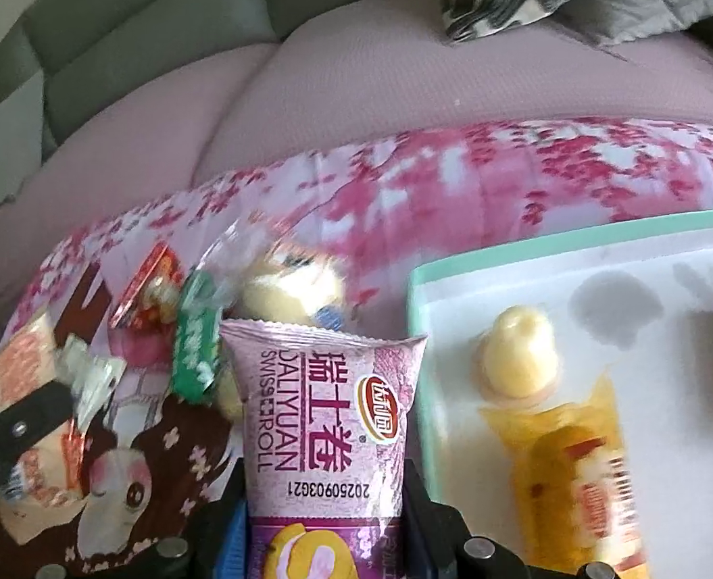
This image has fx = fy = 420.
[request] So how far away from us is the spot at (x=388, y=296) in this picture? Give it in mm.
[reply] ~251 millimetres
[request] So how far away from us is the spot at (x=19, y=69) in this picture? Give it in mm.
[reply] ~907 millimetres
[request] So how far away from us is the spot at (x=182, y=112) in this picture? Give it in mm.
[reply] ~631 millimetres
[request] So how far away from us is the spot at (x=390, y=367) in this picture? Give it in mm.
[reply] ~113 millimetres
[request] So how far away from us is the spot at (x=302, y=36) in this picture? Give it in mm.
[reply] ~662 millimetres
[request] So how far away from us is the spot at (x=188, y=117) in this picture? Give it in mm.
[reply] ~611 millimetres
[request] How far from the camera would you say the spot at (x=266, y=26) is? Give it in mm.
[reply] ~794 millimetres
